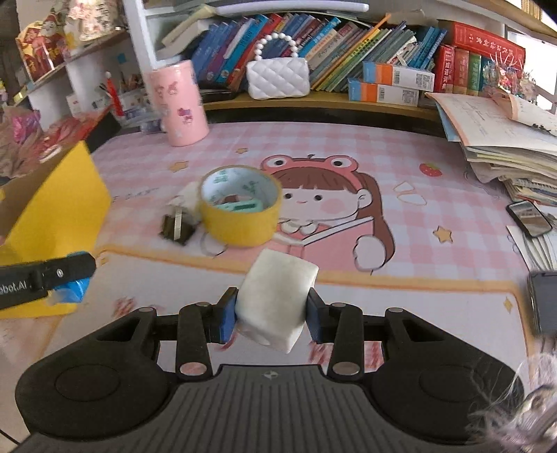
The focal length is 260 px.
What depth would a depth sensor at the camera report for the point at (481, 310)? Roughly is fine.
7 inches
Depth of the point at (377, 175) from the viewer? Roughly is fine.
13 inches
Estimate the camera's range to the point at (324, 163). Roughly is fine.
14 inches
